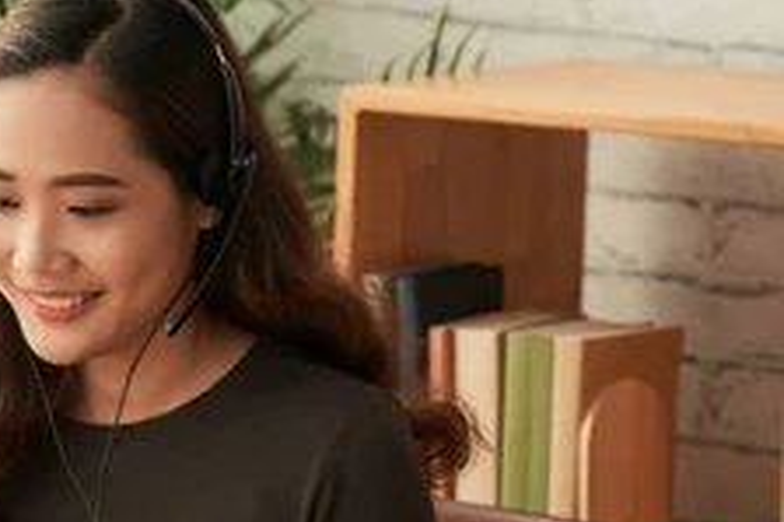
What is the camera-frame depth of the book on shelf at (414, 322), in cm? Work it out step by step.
Opposite edges: (362, 289), (504, 289)
Real size parallel to the image plane ≈ 13.1 cm
Size in pixels = 504 − 362 = 142 px
Focal length ≈ 5500 px
Depth = focal length × real size ÷ size in pixels = 5500 × 13.1 ÷ 142 = 507.4 cm
